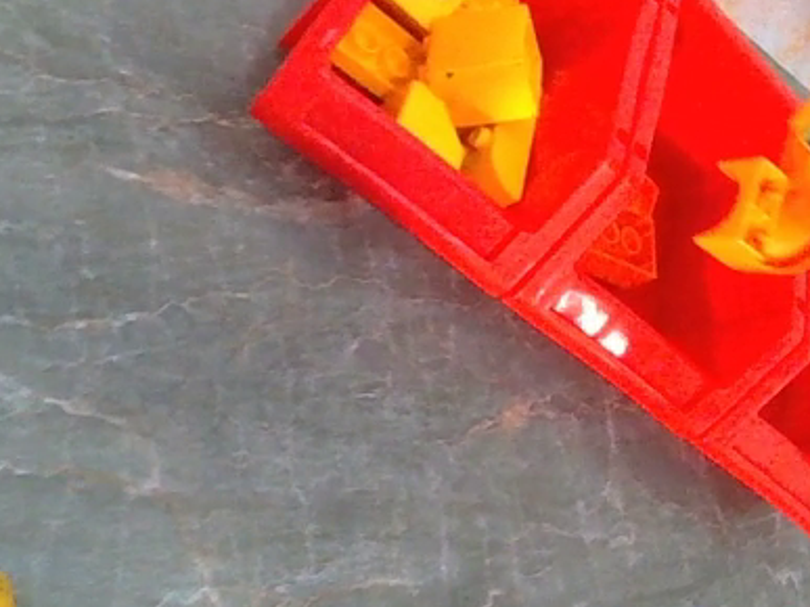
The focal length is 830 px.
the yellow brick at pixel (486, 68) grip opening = 0.05 metres
